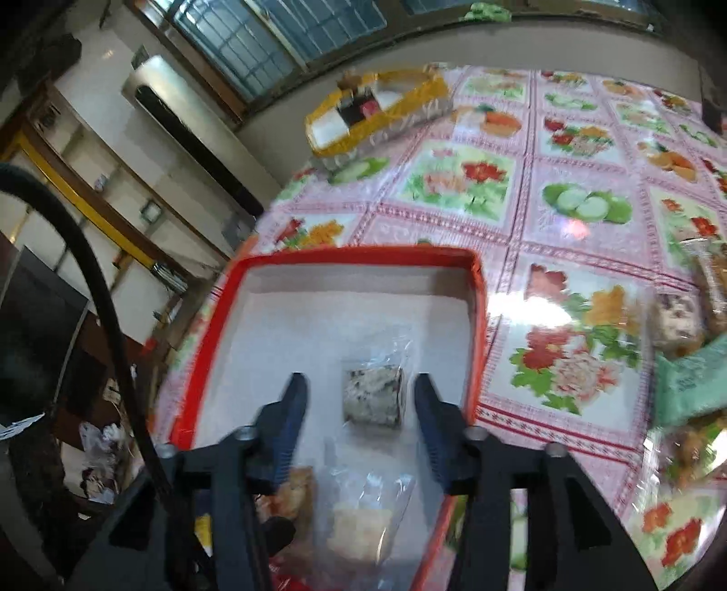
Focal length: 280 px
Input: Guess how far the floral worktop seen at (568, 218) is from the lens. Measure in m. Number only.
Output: 0.170
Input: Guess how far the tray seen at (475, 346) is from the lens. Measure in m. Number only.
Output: 0.127
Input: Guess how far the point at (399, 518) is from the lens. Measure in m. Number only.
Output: 0.119
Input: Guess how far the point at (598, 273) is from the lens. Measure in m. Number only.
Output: 0.141
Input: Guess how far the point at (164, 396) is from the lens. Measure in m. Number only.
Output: 0.253
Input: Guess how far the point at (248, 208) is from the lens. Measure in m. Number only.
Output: 1.750
